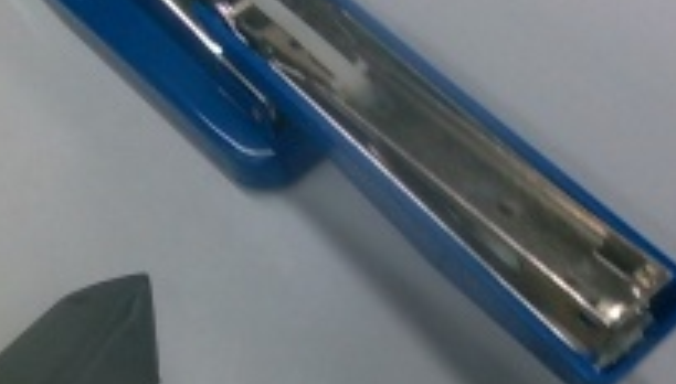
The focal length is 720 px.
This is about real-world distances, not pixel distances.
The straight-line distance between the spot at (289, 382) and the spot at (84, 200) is 68 mm.
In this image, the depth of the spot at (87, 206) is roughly 171 mm.
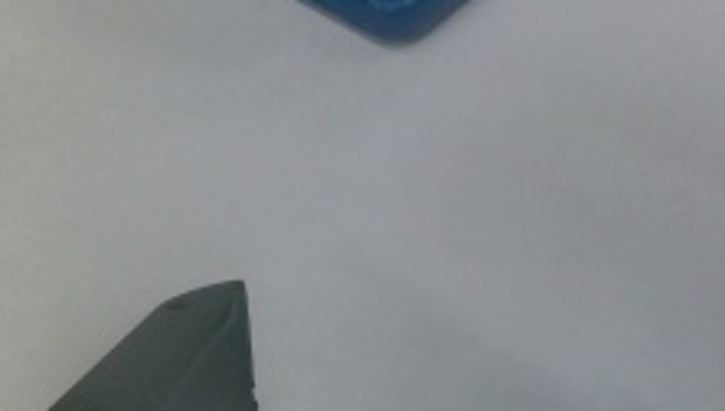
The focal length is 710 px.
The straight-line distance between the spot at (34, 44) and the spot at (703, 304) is 189 mm.
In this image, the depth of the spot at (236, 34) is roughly 202 mm.
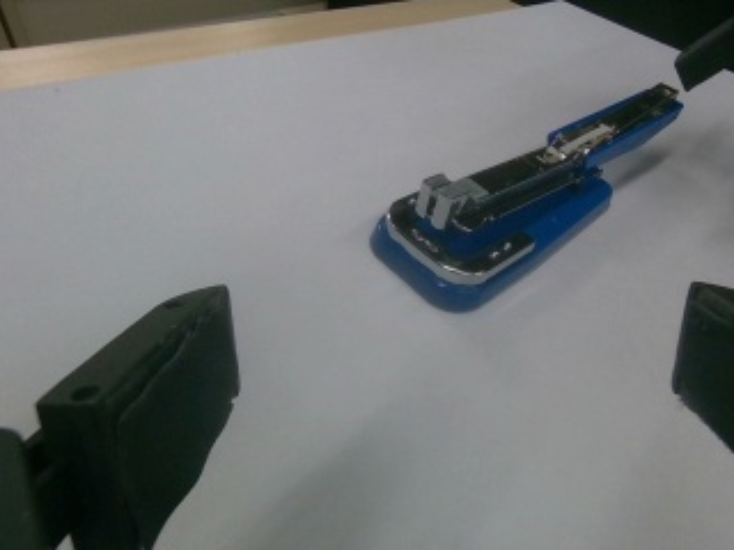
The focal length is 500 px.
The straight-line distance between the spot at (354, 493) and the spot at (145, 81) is 258 mm.
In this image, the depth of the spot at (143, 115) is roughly 266 mm.
